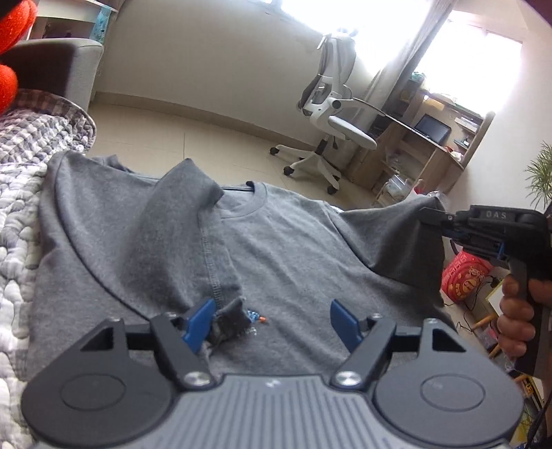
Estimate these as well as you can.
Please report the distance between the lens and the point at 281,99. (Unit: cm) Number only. 188
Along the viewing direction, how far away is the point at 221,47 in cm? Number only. 147
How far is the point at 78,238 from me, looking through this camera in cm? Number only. 13
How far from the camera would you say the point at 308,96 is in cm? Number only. 144
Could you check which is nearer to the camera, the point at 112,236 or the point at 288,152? point at 112,236
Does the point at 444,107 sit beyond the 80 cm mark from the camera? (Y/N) Y
